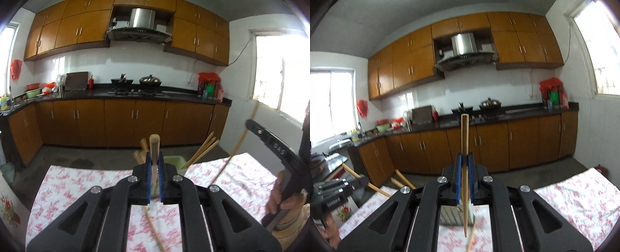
> How much distance separates the camera from the grey-green holder at (453, 215), in feet? Number only.
0.9
> Depth reading at the spot at pixel (431, 157), in feet? Number only.
5.2
> Estimate how far from the lens the spot at pixel (486, 144) is. In feet, please. Number only.
4.7
> What depth would a depth sensor at the camera report for the spot at pixel (377, 174), in feet? Number only.
4.5
> Quick one: the spot at pixel (529, 143) or the spot at pixel (444, 55), which is farther out from the camera?
spot at pixel (444, 55)
> From where this photo was taken, how far away is the spot at pixel (376, 149), in feet? Number only.
4.8
> depth from camera for the spot at pixel (503, 111)
In feet, please. Number only.
6.0
